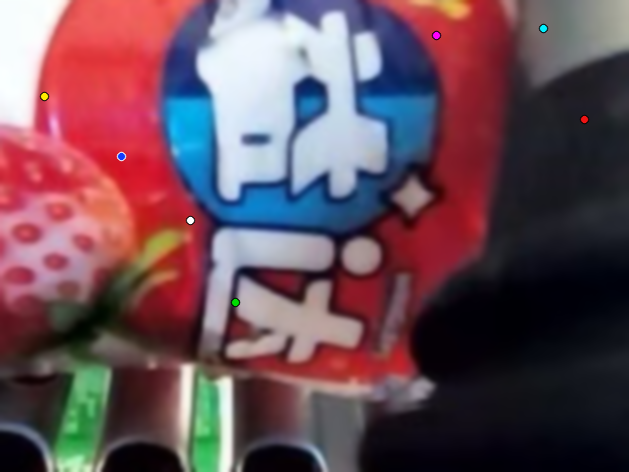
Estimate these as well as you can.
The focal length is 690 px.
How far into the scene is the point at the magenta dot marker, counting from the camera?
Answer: approx. 8.2 centimetres
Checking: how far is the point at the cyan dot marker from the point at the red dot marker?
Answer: approx. 1.5 centimetres
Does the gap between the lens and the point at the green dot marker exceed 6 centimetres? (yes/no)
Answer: yes
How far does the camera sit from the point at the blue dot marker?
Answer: approx. 7.7 centimetres
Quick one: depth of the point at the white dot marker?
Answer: approx. 8.0 centimetres
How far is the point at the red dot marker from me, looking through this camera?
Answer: approx. 6.2 centimetres
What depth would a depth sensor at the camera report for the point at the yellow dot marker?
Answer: approx. 7.6 centimetres
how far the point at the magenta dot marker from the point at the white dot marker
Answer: approx. 3.6 centimetres
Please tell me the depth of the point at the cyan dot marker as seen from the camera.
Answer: approx. 7.2 centimetres
